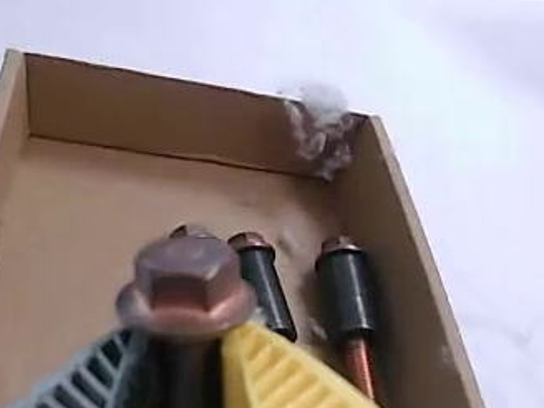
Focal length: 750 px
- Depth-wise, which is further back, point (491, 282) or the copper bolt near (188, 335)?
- Point (491, 282).
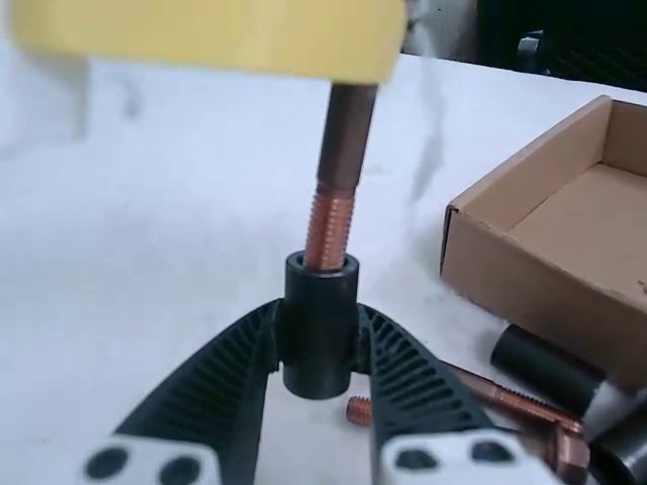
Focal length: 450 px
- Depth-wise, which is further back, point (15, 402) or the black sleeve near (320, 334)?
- Point (15, 402).
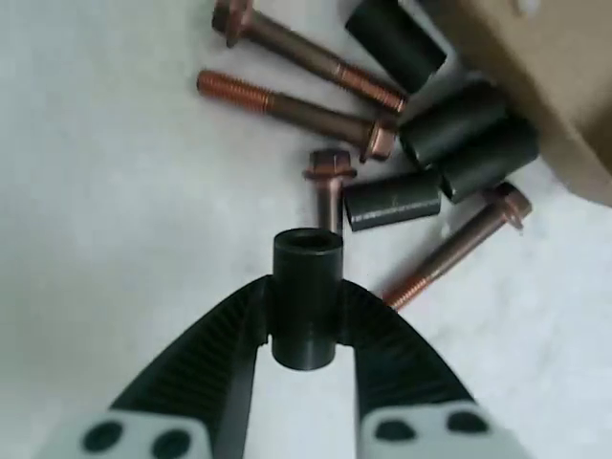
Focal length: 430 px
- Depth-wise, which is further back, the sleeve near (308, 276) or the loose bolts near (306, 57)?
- The loose bolts.
